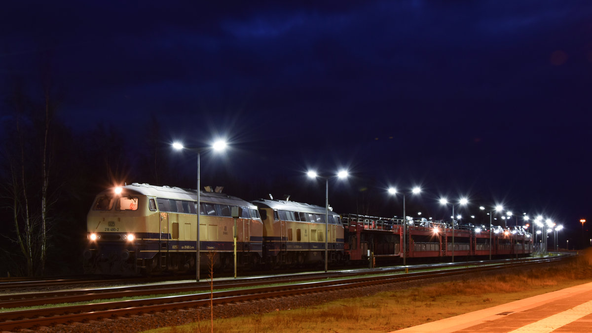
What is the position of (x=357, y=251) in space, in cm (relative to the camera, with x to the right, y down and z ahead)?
(546, 754, 5225)

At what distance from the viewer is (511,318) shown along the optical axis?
619 inches

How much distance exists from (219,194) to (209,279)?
6619 millimetres

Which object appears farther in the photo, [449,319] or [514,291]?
[514,291]

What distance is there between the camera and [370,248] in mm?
55812

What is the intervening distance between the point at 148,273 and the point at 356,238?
25.4 meters

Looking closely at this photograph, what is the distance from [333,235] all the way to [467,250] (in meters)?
37.5

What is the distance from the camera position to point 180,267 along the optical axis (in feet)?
108

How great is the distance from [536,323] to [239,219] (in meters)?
24.5

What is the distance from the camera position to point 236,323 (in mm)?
18031

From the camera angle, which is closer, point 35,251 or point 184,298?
point 184,298

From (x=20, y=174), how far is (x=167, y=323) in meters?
27.4

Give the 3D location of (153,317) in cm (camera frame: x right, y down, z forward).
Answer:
(-429, 456, 1770)

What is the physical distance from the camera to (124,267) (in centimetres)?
2916

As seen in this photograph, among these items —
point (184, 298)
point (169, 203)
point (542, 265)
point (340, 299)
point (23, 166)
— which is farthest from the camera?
point (542, 265)

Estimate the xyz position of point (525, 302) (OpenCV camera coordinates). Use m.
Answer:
(8.39, 4.98, 21.52)

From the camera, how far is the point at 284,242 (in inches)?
1638

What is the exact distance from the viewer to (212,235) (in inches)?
1366

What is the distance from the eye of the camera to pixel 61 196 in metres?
47.8

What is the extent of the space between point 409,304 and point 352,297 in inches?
139

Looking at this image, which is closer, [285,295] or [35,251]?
[285,295]

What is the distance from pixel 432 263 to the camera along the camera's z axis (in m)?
64.5

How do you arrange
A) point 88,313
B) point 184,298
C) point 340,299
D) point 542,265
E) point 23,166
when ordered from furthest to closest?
1. point 542,265
2. point 23,166
3. point 340,299
4. point 184,298
5. point 88,313
